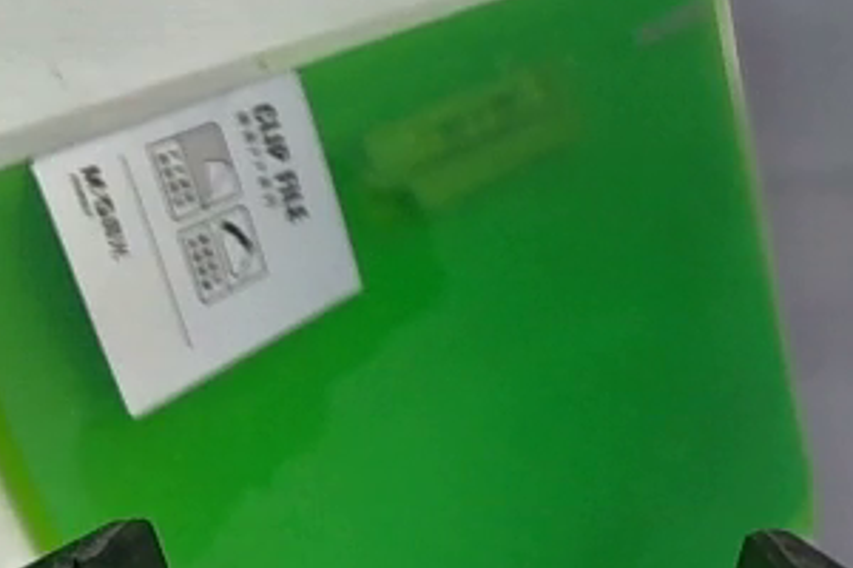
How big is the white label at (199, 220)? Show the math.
Physical span ≈ 5.2 cm
Edge pixels: (163, 116), (245, 352)
Span in the image = √((245 - 163)² + (352 - 116)²) = 250 px
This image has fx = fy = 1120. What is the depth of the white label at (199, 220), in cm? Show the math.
Distance from the camera = focal length · physical span / span in the image = 1120 · 5.2 / 250 = 23.3 cm
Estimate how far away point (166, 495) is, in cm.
23.9
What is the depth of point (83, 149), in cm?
21.0
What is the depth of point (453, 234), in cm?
31.0
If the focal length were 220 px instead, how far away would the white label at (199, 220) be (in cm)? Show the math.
Distance from the camera = focal length · physical span / span in the image = 220 · 5.2 / 250 = 4.6 cm
